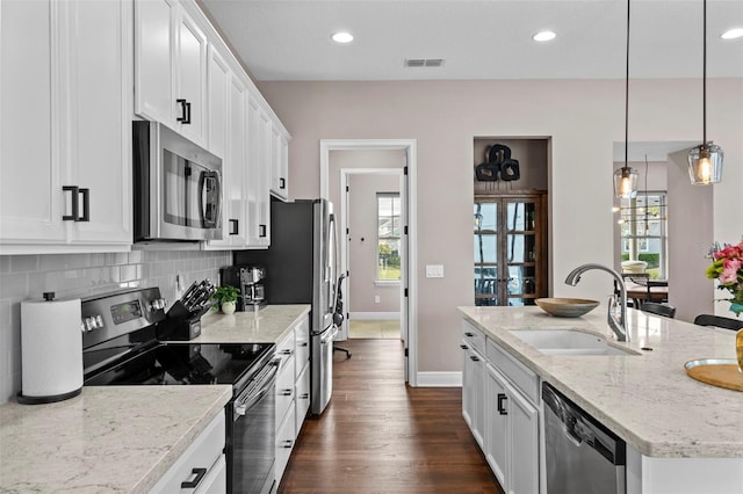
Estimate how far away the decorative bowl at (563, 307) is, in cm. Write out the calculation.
Opposite edges: (535, 302), (599, 304)
Actual size ≈ 38.7 cm
Size in the image = √((599 - 535)² + (304 - 302)²) = 64 px
Focal length ≈ 470 px
Depth = focal length × actual size / size in the image = 470 × 38.7 / 64 = 284.2 cm
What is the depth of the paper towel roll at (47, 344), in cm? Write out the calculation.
Opposite edges: (51, 299), (51, 401)
Actual size ≈ 29.0 cm
Size in the image = 401 - 299 = 102 px
Depth = focal length × actual size / size in the image = 470 × 29.0 / 102 = 133.6 cm
